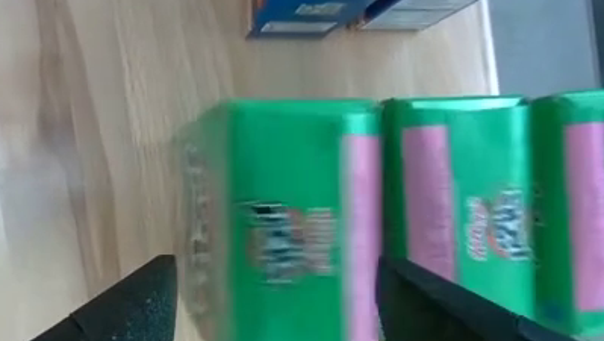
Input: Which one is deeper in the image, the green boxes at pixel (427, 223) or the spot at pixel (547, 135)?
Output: The spot at pixel (547, 135).
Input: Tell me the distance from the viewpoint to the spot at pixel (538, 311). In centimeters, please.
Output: Maybe 16.3 cm.
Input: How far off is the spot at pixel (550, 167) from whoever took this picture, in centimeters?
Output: Around 15.8 cm.
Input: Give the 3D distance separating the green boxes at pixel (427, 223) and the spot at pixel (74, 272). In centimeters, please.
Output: roughly 20.2 cm
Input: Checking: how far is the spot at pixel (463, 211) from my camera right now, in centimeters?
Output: Roughly 13.8 cm.
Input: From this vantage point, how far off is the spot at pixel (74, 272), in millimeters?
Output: Depth: 256 mm.
